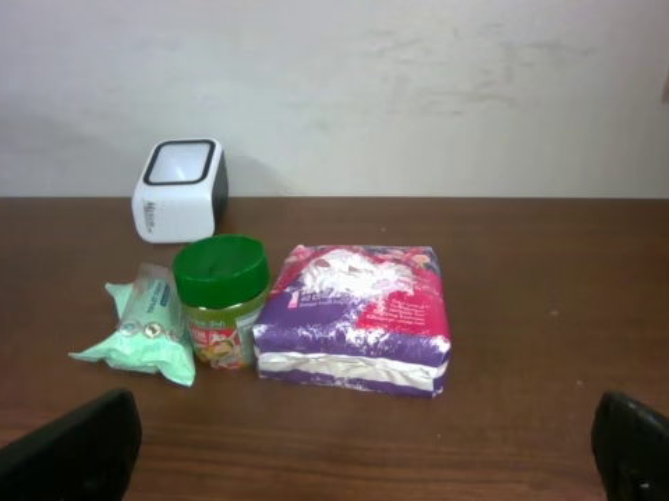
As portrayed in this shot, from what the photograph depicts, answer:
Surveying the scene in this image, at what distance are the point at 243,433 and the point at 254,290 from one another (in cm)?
9.4

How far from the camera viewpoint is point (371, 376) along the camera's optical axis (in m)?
0.31

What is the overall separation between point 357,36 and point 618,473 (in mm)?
541

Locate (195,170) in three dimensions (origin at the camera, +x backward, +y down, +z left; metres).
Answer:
(-0.539, -0.094, 0.161)

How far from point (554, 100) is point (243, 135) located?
0.40m

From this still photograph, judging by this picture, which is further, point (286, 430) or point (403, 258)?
point (403, 258)

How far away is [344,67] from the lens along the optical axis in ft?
1.81

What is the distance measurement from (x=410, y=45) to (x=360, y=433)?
0.44 metres

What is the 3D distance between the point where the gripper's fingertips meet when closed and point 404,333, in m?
0.20

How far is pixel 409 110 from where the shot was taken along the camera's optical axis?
1.868 ft

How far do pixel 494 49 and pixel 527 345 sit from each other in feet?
1.18

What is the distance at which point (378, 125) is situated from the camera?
0.58m

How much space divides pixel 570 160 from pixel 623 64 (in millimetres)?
125

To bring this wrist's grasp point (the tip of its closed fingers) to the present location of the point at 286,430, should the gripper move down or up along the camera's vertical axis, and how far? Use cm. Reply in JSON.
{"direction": "down", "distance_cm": 8.4}

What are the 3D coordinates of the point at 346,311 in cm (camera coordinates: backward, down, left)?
(-30.5, 4.1, -0.9)

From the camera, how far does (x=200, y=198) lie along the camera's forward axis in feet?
1.68

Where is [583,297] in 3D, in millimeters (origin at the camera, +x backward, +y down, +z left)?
(-404, 43, -230)

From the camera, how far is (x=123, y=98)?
60.3 cm

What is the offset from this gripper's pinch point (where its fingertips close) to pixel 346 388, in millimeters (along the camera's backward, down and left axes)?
(-231, 65, -4)

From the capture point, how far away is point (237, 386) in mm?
334

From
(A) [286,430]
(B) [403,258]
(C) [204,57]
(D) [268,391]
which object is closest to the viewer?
(A) [286,430]

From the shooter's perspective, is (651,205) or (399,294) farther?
(651,205)

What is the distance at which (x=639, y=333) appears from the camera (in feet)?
1.18

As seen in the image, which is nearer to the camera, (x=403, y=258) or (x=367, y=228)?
(x=403, y=258)

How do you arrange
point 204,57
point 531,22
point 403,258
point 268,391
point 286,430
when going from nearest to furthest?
point 286,430, point 268,391, point 403,258, point 531,22, point 204,57

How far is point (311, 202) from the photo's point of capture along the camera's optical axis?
62.2cm

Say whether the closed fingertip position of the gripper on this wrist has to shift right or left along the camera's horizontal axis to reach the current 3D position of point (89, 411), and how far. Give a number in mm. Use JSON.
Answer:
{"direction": "left", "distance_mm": 49}
